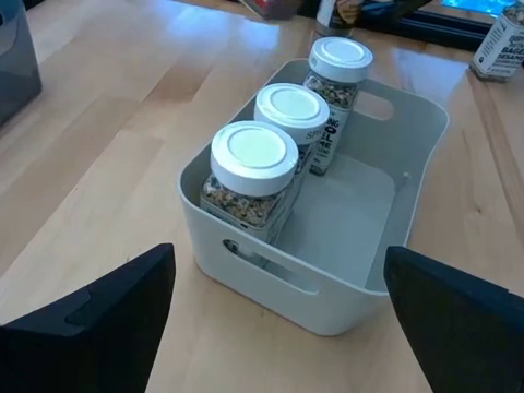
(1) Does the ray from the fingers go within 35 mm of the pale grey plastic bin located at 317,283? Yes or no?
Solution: no
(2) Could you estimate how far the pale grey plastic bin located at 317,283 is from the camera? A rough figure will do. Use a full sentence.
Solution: The z-distance from the camera to the pale grey plastic bin located at 317,283 is 184 mm.
